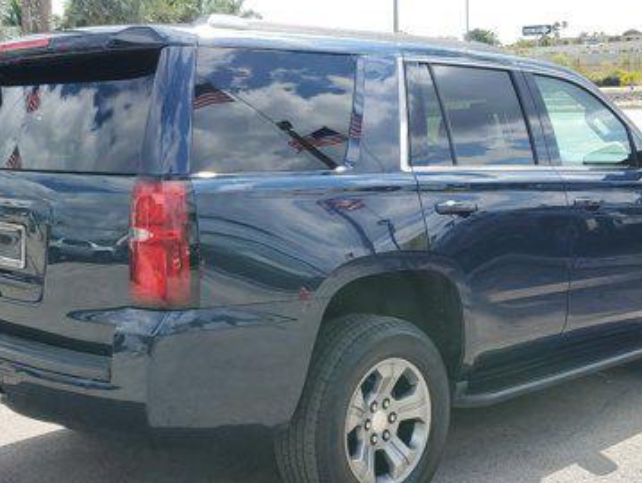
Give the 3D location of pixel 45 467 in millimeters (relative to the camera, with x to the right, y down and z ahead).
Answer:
(-1244, 1021, 4399)

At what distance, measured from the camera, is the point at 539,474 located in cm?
432

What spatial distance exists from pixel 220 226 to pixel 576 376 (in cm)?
226

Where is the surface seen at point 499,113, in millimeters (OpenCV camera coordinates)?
(818, -586, 4502)

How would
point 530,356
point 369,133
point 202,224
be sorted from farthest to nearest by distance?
point 530,356
point 369,133
point 202,224

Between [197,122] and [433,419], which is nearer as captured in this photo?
[197,122]

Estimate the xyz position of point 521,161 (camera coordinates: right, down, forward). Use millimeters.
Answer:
(912, -363, 4484)

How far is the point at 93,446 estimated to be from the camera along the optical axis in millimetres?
4640

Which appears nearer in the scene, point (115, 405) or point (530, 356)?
point (115, 405)

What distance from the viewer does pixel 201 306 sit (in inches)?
127

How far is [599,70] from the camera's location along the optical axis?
61926mm

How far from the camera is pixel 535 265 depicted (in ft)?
14.3

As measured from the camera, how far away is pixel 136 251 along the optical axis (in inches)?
127

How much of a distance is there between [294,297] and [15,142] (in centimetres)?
131

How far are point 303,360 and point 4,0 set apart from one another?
131 ft

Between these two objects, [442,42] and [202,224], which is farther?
[442,42]

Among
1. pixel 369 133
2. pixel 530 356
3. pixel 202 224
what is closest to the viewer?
pixel 202 224

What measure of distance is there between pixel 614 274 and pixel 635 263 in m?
0.20

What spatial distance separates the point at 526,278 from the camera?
433 cm

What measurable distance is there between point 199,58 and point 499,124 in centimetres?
164

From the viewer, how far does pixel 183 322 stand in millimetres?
3203

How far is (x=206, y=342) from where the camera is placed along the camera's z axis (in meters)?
3.24

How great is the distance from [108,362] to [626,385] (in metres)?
3.48
